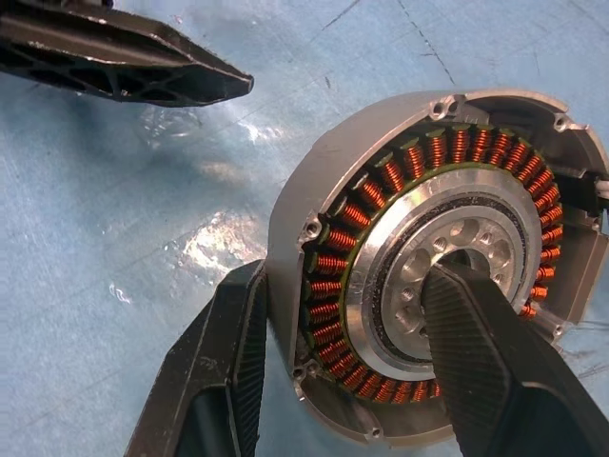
- What is the distance between the surface at (314, 375) and the motor housing located at (324, 180), measured point to point? Use centimetres.
= 5.2
- I want to know how far the surface at (430, 245) is from the camera. Use centimetres.
= 8.9
- The surface at (314, 375) — depth? Use centimetres.
= 9.9
- Give me the depth of the surface at (513, 33). Use centimetres.
= 19.1
- Camera distance of the motor housing located at (324, 180)? Use centimetres.
= 8.3
- Please give distance of the surface at (513, 33) from the surface at (432, 108). Use centimetres.
= 15.6
